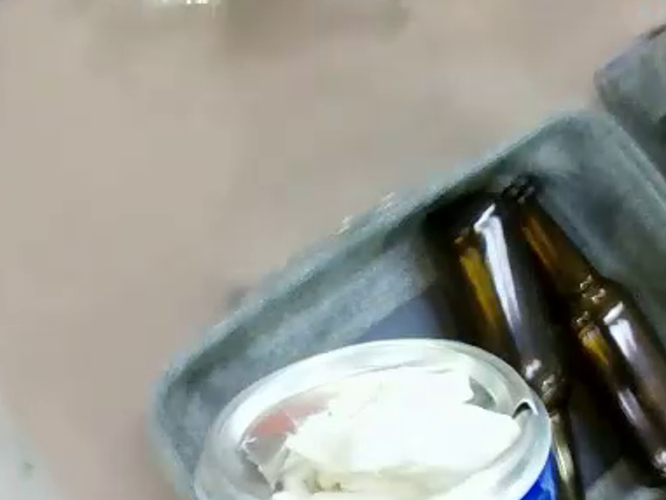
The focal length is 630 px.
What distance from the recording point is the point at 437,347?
11.3cm

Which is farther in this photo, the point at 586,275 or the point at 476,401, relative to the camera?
the point at 586,275

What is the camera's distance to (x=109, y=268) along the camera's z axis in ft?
1.144

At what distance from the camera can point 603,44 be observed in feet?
1.398

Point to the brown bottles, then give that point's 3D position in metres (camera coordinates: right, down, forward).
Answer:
[598, 340], at (0.147, 0.048, 0.325)

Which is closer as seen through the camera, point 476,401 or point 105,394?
point 476,401

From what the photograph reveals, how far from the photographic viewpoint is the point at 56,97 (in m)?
0.377

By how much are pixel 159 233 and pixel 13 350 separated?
11.1 cm

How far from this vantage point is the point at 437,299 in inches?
14.00

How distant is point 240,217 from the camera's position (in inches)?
14.31

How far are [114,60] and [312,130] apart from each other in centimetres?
14.0

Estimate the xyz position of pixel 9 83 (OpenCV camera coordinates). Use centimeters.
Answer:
(-21.7, -11.5, 37.8)

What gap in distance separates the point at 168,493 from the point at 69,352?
9.7cm

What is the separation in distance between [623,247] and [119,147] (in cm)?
31.4

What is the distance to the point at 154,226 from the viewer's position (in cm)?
35.8

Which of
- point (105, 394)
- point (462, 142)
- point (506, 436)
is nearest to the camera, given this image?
point (506, 436)

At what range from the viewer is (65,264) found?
1.139ft

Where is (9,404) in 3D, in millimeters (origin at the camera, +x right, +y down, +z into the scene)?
(-186, 84, 322)
